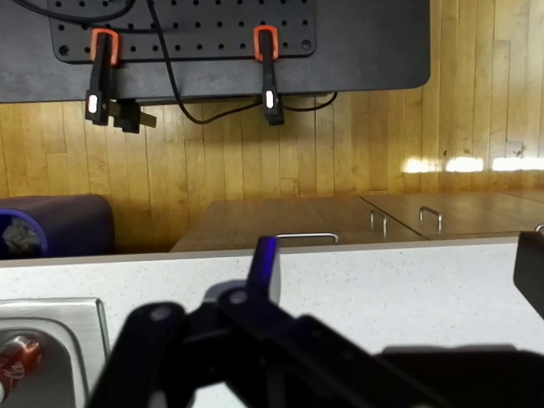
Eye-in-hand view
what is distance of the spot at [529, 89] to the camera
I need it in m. 1.457
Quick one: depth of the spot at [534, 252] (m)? 0.140
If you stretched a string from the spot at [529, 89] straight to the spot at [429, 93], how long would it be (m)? 0.357
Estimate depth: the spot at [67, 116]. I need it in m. 1.426
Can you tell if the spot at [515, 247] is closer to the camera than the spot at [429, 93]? yes
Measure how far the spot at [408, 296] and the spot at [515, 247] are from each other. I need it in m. 0.150
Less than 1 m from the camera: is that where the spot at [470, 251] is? yes
